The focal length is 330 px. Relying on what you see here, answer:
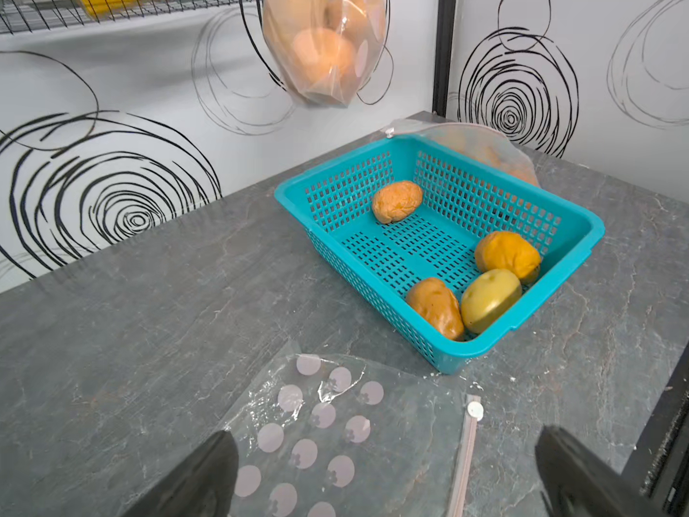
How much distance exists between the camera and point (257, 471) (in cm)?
31.3

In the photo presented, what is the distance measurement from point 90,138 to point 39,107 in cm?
5.8

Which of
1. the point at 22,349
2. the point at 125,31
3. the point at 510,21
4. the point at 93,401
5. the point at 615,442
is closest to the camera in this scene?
the point at 615,442

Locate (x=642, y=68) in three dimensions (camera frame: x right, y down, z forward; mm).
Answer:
(528, -315, 520)

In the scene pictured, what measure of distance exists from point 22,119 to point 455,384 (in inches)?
25.26

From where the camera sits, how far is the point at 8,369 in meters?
0.446

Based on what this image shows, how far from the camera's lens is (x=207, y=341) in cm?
43.1

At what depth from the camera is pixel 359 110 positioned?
77.8 centimetres

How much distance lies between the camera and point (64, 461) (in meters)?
0.352

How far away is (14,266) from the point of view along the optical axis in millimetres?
554

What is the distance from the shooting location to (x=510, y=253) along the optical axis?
382 millimetres

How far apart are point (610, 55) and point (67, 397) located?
956mm

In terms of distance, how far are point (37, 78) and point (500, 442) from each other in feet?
2.281

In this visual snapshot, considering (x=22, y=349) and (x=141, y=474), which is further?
(x=22, y=349)

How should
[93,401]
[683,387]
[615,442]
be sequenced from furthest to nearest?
1. [93,401]
2. [683,387]
3. [615,442]

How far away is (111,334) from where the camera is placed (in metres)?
0.462

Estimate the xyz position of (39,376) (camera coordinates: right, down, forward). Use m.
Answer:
(-0.357, 0.132, 0.430)

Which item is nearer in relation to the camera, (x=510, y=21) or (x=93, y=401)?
(x=93, y=401)

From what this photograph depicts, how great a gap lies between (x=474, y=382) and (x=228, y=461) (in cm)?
30.8

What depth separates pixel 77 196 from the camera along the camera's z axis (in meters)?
0.561

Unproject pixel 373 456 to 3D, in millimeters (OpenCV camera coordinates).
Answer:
(29, 176, 305)

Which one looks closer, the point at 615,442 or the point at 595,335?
the point at 615,442

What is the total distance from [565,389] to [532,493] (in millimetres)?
109
